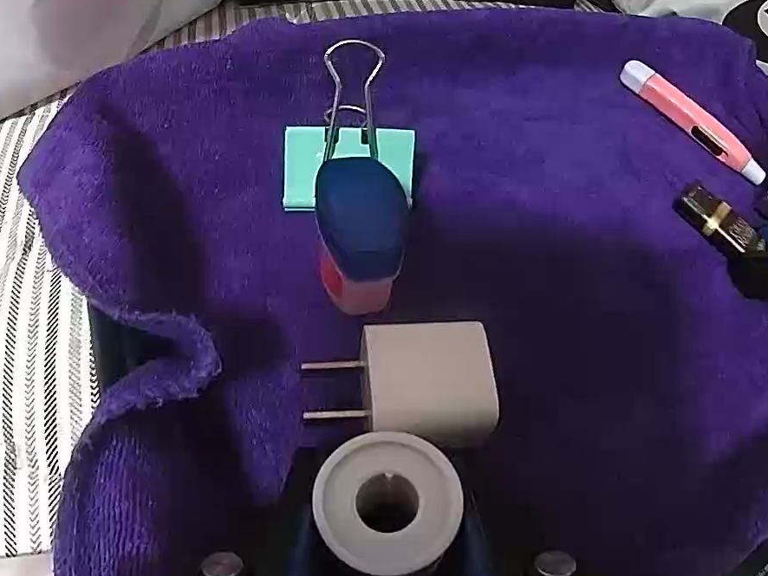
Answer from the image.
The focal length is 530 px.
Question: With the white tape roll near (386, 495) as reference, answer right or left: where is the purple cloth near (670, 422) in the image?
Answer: right

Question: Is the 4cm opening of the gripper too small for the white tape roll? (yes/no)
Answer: no

